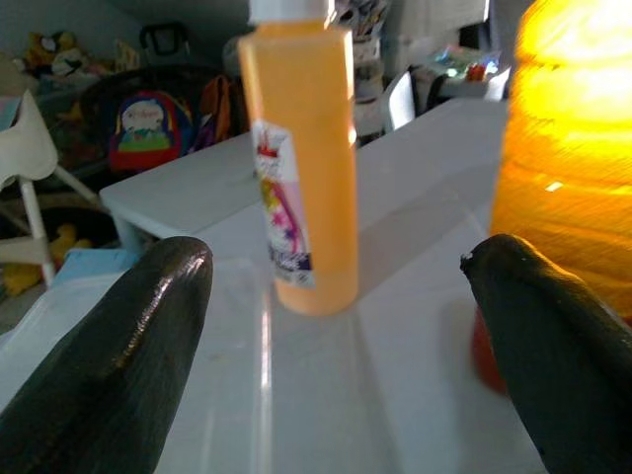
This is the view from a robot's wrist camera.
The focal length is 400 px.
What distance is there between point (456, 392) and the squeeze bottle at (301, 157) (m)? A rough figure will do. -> I'd say 0.13 meters.
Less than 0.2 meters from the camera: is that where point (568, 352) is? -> yes
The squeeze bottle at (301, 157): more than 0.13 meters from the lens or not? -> yes
